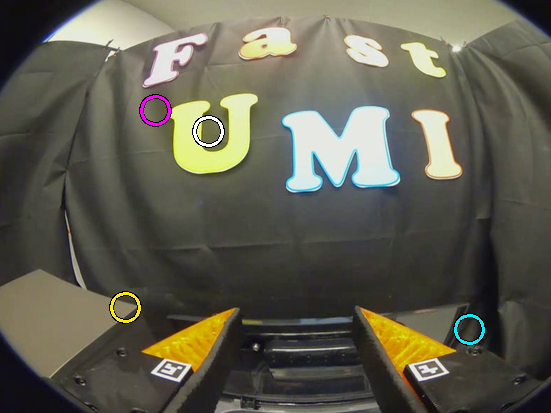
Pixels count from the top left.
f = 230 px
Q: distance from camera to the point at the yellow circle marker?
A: The camera is 22.4 centimeters from the point at the yellow circle marker.
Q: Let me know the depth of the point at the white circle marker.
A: I'd say 72.3 centimeters.
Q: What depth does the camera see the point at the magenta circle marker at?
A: Roughly 71.8 centimeters.
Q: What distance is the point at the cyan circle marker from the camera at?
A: 56.7 centimeters.
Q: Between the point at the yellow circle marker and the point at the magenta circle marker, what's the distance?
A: That's roughly 79.2 centimeters.
